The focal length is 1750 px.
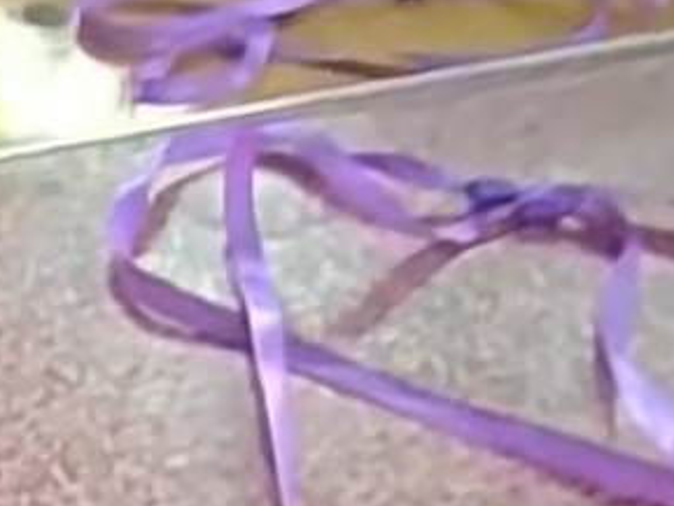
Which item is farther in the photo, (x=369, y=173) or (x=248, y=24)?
(x=248, y=24)

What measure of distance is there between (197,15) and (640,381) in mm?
266

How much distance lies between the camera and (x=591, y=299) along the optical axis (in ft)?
1.630

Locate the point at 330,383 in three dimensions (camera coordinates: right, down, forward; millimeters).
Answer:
(-2, 34, 459)

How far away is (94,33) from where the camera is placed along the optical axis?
2.171 ft

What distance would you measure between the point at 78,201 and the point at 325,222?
0.242ft

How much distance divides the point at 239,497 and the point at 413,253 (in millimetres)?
114

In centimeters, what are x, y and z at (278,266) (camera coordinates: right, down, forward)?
(-1.7, 0.4, 50.1)

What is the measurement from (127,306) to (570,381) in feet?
0.401

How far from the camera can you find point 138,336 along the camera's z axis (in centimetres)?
47.6

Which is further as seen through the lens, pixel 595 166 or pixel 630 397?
pixel 595 166

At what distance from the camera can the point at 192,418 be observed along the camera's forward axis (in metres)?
0.449

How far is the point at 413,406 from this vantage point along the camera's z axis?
0.455 m

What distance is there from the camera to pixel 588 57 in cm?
60.5

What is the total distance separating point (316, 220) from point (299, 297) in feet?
0.112

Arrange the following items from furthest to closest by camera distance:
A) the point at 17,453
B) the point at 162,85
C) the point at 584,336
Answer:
1. the point at 162,85
2. the point at 584,336
3. the point at 17,453

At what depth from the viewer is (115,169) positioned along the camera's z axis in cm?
52.3

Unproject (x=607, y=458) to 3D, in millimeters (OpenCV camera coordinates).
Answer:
(66, 51, 440)

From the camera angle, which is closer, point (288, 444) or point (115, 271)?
point (288, 444)

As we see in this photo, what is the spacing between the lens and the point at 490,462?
1.441 ft

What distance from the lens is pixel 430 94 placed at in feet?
1.867

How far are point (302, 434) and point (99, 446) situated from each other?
5.1 cm

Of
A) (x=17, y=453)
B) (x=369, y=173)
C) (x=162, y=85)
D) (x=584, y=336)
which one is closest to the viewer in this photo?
(x=17, y=453)
